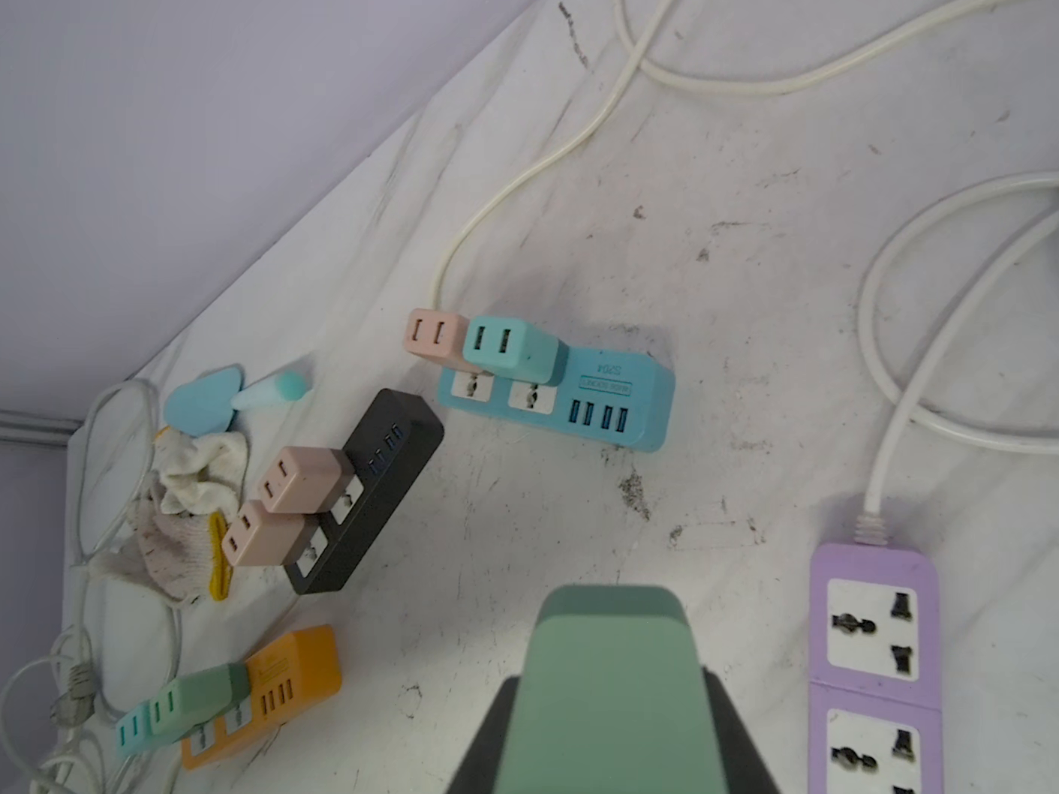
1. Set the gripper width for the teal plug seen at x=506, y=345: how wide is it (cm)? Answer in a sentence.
For the teal plug seen at x=506, y=345, the width is 2.9 cm.
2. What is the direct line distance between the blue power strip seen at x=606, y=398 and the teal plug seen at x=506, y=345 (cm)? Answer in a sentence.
Measured in 3D, the distance from the blue power strip seen at x=606, y=398 to the teal plug seen at x=506, y=345 is 6.2 cm.
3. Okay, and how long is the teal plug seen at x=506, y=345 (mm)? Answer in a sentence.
The true length of the teal plug seen at x=506, y=345, not its pixel size, is 52 mm.
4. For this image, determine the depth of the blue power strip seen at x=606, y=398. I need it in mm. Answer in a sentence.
From the viewpoint of this photo, the blue power strip seen at x=606, y=398 is 290 mm away.
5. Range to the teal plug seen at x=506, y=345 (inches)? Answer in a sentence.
The camera sees the teal plug seen at x=506, y=345 at a depth of 10.8 in.
